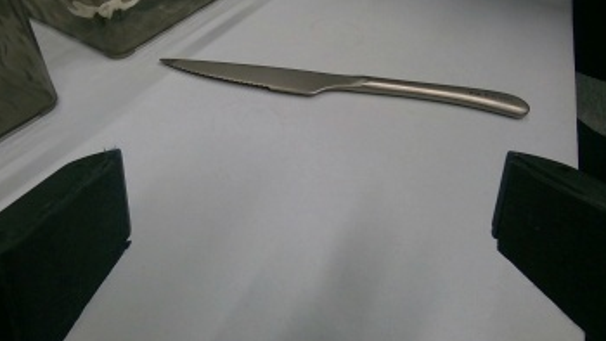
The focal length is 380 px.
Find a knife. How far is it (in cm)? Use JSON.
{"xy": [343, 85], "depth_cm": 23.3}
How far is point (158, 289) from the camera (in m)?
0.143
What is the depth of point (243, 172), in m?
0.185
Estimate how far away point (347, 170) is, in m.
0.193
